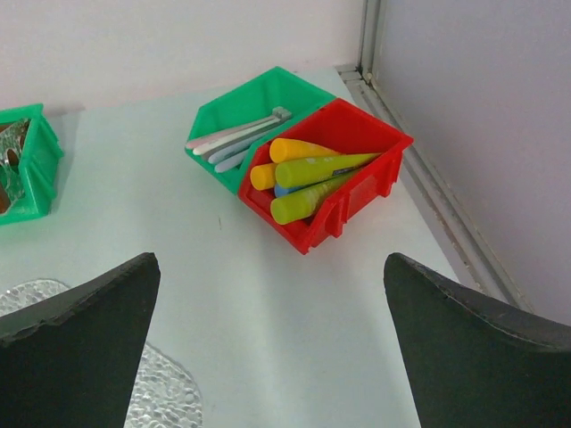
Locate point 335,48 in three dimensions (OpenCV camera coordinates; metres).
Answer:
(0.089, -0.302, 0.703)

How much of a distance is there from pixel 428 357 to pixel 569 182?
351 millimetres

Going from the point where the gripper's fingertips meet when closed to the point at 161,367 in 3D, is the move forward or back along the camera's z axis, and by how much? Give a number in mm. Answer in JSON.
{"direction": "forward", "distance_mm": 218}

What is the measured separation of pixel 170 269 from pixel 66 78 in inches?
16.43

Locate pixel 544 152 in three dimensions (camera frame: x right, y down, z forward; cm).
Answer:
(25.7, -6.1, 38.8)

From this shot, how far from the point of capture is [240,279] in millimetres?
428

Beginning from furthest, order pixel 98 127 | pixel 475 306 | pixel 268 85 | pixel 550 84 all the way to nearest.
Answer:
pixel 98 127
pixel 268 85
pixel 550 84
pixel 475 306

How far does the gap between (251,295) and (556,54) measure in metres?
0.37

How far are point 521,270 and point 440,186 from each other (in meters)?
0.16

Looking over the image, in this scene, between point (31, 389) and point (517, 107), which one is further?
point (517, 107)

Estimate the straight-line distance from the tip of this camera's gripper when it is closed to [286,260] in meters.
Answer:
0.29

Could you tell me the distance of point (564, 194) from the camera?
1.234ft

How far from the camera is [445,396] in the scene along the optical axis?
3.88 inches

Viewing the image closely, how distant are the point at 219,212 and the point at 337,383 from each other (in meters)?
0.25

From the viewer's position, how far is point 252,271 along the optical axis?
1.422ft

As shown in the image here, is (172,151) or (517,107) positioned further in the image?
(172,151)

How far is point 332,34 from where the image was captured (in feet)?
2.24

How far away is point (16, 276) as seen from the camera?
1.456ft

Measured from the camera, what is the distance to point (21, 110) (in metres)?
0.53

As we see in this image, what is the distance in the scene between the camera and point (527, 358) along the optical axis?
68 millimetres

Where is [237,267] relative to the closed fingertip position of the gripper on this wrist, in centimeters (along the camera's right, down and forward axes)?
(-4.9, 4.3, 28.9)

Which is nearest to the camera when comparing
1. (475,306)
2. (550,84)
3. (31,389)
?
(31,389)

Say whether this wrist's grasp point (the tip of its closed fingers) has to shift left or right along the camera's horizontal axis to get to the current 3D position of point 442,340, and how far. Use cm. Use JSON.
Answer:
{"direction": "right", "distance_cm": 4.7}

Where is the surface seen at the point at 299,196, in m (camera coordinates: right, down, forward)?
(0.014, -0.018, 0.406)

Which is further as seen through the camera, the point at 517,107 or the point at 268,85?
the point at 268,85

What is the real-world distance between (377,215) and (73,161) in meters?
0.45

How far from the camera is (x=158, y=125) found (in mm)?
616
